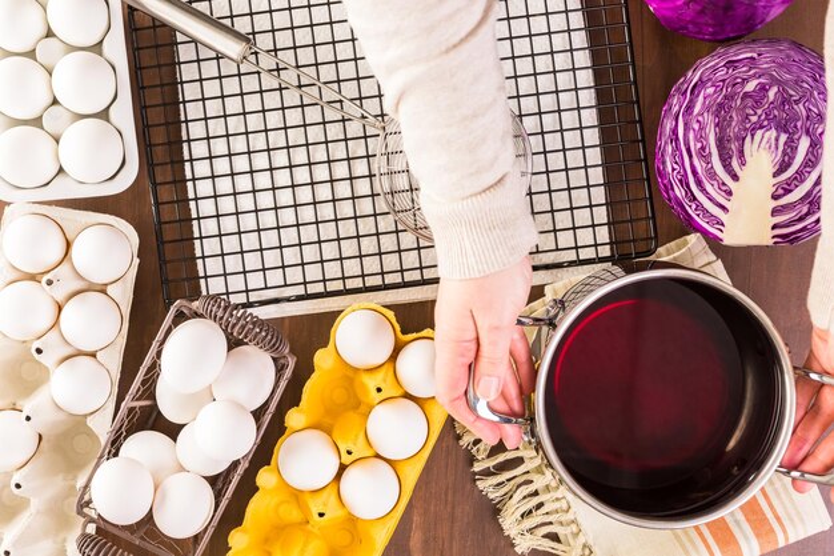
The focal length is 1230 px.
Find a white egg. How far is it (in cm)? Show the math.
Location: (193, 355)
Edge pixels: (176, 388), (212, 322)
Span in pixels = √((212 - 176)² + (388 - 322)²) = 75 px
Physical span ≈ 5.9 cm
Distance = focal length · physical span / span in pixels = 1230 · 5.9 / 75 = 96.8 cm
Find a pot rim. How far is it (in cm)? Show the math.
Location: (782, 415)
Edge pixels: (545, 356), (788, 442)
Span in pixels = √((788 - 545)² + (442 - 356)²) = 258 px
Physical span ≈ 17.5 cm
Distance = focal length · physical span / span in pixels = 1230 · 17.5 / 258 = 83.4 cm
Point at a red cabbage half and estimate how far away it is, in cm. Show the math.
Location: (746, 143)
Edge pixels: (733, 244), (762, 42)
Span in pixels = √((762 - 733)² + (244 - 42)²) = 204 px
Physical span ≈ 15.8 cm
Distance = focal length · physical span / span in pixels = 1230 · 15.8 / 204 = 95.3 cm
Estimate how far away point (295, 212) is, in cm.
105.8
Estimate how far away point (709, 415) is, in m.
0.90
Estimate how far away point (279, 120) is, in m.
1.06
